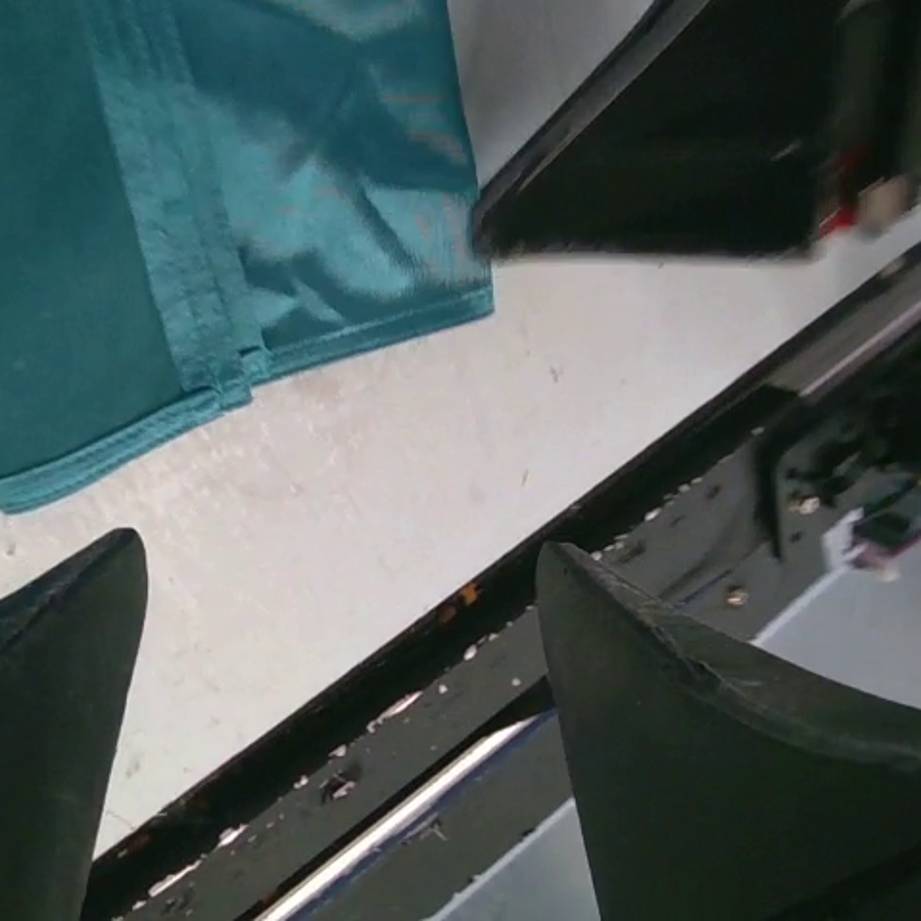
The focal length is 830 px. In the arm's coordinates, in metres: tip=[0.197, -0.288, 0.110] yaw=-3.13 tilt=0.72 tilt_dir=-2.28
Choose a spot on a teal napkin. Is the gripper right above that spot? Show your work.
Teal napkin: pixel (154, 187)
Spot straight below the gripper: (167, 424)
Offset right in the picture ≈ 0.001 m
Offset up in the picture ≈ 0.062 m
Picture right, in the arm's axes = (cos(yaw), sin(yaw)) = (cos(-3.13), sin(-3.13)) = (-1.000, -0.012)
Picture up, in the arm's axes = (-sin(yaw), cos(yaw)) = (0.012, -1.000)
Move = offset right × picture right + offset up × picture up = 0.001 × (-1.000, -0.012) + 0.062 × (0.012, -1.000) = (0.000, -0.062) m
New position = tip + move = (0.197, -0.288) + (0.000, -0.062) = (0.197, -0.350) m
Distance to move = √(0.000² + (-0.062)²) = 0.062 m
Lined up (within 0.02 m)? 0.062 ≥ 0.02, so no
